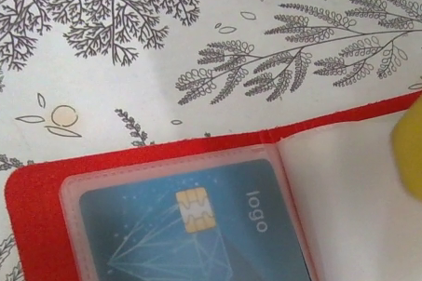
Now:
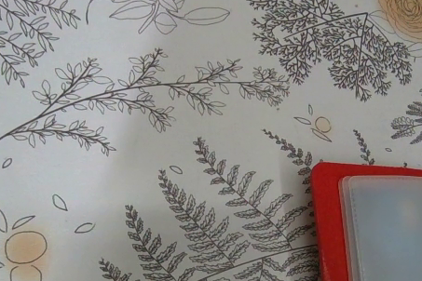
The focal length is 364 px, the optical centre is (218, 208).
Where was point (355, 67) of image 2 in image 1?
[107, 21]
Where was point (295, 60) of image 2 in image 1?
[9, 38]
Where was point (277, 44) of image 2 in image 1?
out of view
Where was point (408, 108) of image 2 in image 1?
[200, 55]
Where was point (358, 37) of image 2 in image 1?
out of view
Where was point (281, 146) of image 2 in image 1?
[0, 165]
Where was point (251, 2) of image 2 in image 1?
out of view
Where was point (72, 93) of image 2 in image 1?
out of view
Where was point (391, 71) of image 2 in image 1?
[166, 11]
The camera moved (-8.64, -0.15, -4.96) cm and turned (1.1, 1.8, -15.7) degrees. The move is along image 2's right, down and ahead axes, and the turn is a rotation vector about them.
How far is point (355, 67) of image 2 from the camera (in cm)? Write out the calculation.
Same point in image 1: (107, 21)
Lens distortion: small
Corrected for the turn = (107, 21) rotated by (-1.1, -1.8, 15.7) degrees = (150, 4)
Disparity in x = 150 - 355 = -205 px
Pixels from centre = 150 - 218 = -68 px
Depth = (focal length * move right - pixels from centre * move ahead) / disparity = (364 * (-8.64) - (-68) * (-4.96)) / (-205) = (-3144.96 - 337.28) / (-205) = -3482.24 / (-205) = 17.0 cm
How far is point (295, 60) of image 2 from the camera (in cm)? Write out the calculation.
Same point in image 1: (9, 38)
Lens distortion: small
Corrected for the turn = (9, 38) rotated by (-1.1, -1.8, 15.7) degrees = (50, -8)
Disparity in x = 50 - 295 = -245 px
Pixels from centre = 50 - 218 = -168 px
Depth = (focal length * move right - pixels from centre * move ahead) / disparity = (364 * (-8.64) - (-168) * (-4.96)) / (-245) = (-3144.96 - 833.28) / (-245) = -3978.24 / (-245) = 16.2 cm
